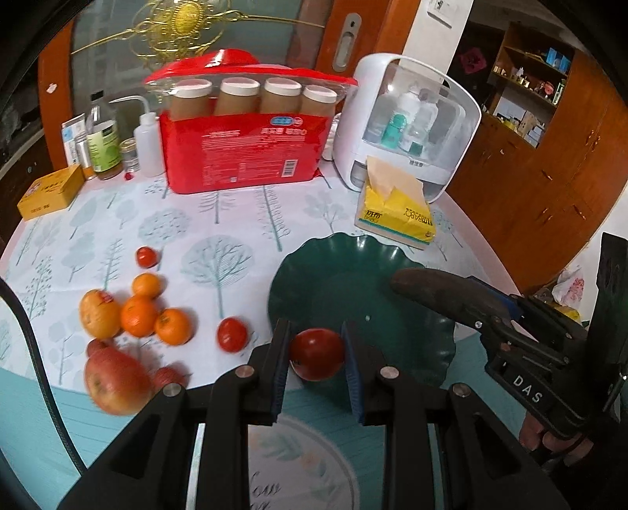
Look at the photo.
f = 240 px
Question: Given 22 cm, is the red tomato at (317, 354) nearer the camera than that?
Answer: yes

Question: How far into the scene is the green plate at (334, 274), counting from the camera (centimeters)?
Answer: It's roughly 31.6 cm from the lens.

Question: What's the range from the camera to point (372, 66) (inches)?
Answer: Point (372, 66) sits about 11.6 in away.

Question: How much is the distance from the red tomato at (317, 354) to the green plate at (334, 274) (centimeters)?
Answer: About 21.4 cm, straight-line.

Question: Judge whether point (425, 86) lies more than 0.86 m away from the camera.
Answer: no

